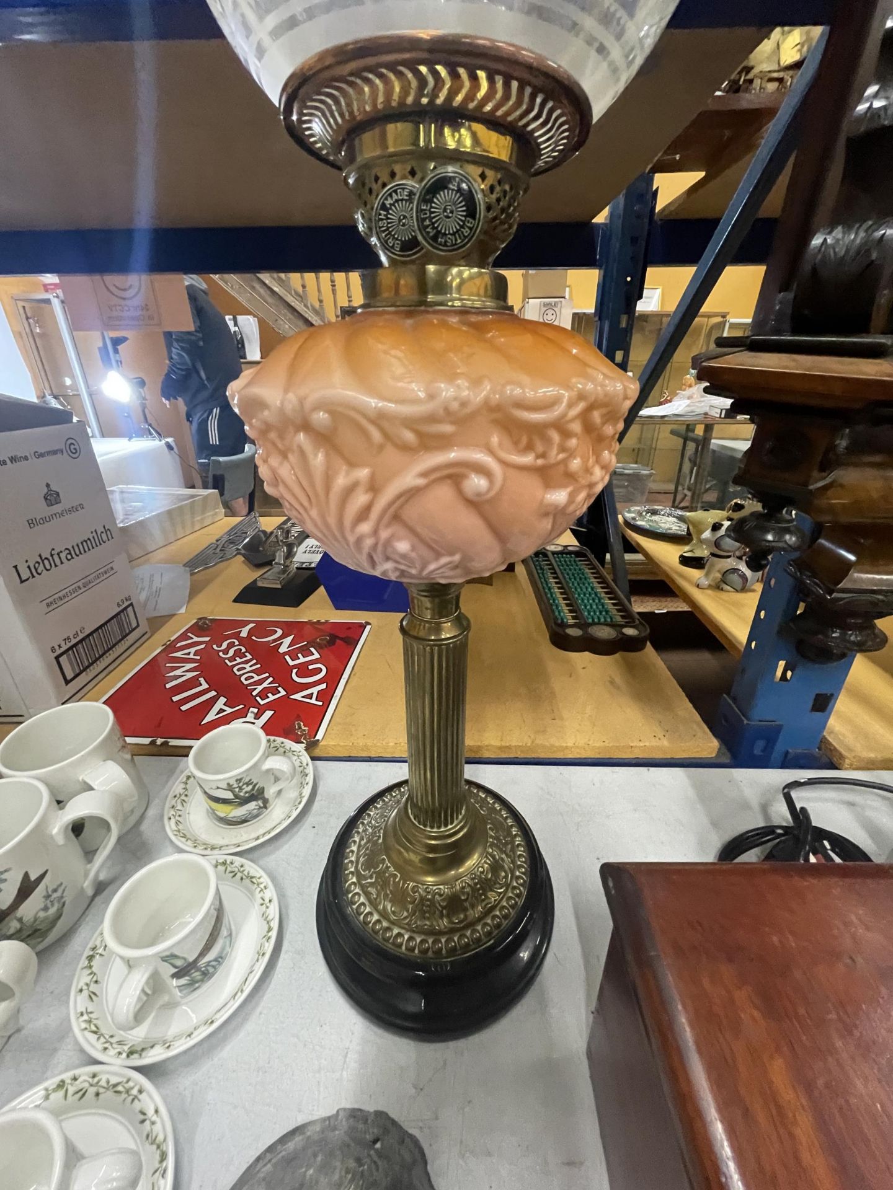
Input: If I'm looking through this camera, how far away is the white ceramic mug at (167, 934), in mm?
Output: 316 mm.
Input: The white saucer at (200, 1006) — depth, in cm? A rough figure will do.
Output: Approximately 29 cm.
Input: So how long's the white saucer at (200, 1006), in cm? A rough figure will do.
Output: It's 11 cm long.
